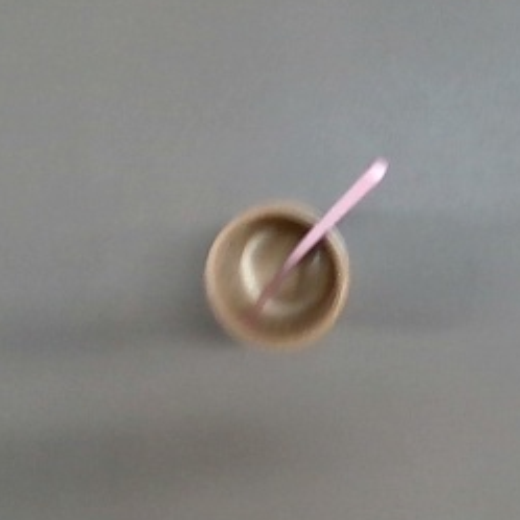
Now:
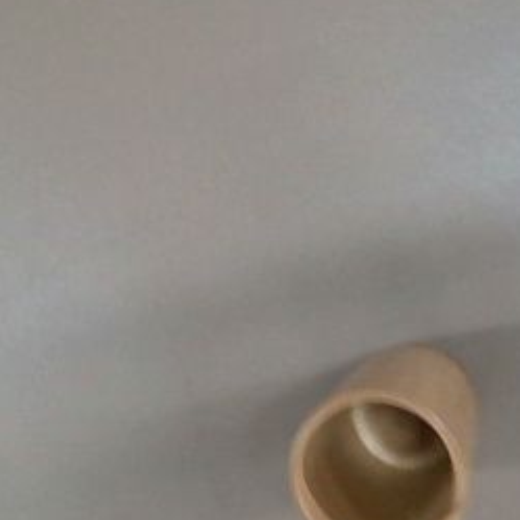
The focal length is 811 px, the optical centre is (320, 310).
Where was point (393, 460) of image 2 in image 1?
[272, 303]
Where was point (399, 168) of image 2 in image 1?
[322, 61]
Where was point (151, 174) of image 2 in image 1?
[102, 17]
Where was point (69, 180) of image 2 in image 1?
[21, 6]
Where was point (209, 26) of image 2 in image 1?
out of view
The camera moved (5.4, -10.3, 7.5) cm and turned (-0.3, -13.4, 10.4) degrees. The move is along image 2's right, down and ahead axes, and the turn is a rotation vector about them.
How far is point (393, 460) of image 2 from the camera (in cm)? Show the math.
Same point in image 1: (272, 303)
Lens distortion: small
Corrected for the turn = (272, 303) rotated by (0.3, 13.4, -10.4) degrees = (461, 290)
Disparity in y = 290 - 460 = -170 px
Pixels from centre = 290 - 310 = -20 px
Depth = (focal length · move down - pixels from centre · move ahead) / disparity = (811 · (-10.3) - (-20) · 7.5) / (-170) = (-8353.3 - (-150)) / (-170) = -8203.3 / (-170) = 48.3 cm
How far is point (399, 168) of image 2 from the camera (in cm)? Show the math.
Same point in image 1: (322, 61)
Lens distortion: small
Corrected for the turn = (322, 61) rotated by (0.3, 13.4, -10.4) degrees = (467, 37)
Disparity in y = 37 - 168 = -131 px
Pixels from centre = 37 - 310 = -273 px
Depth = (focal length · move down - pixels from centre · move ahead) / disparity = (811 · (-10.3) - (-273) · 7.5) / (-131) = (-8353.3 - (-2047.5)) / (-131) = -6305.8 / (-131) = 48.1 cm
